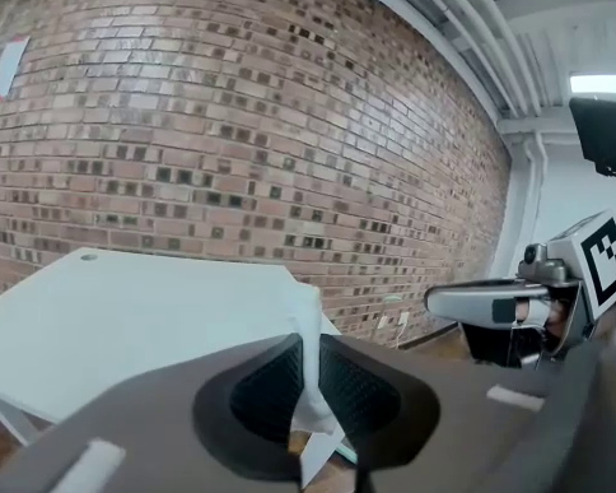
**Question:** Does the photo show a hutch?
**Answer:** no

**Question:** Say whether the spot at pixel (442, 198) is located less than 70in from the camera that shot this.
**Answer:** yes

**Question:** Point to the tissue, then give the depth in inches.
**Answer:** (306, 345), 4.1in

